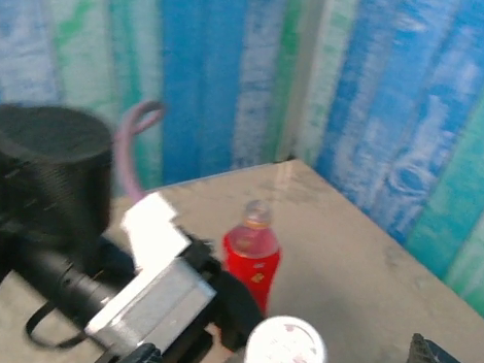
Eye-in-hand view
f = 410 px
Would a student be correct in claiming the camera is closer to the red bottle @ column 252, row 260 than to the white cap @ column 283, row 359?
no

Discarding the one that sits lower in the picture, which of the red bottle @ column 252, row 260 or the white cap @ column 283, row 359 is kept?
the red bottle

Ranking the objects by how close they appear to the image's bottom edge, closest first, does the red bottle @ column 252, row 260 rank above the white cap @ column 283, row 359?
no

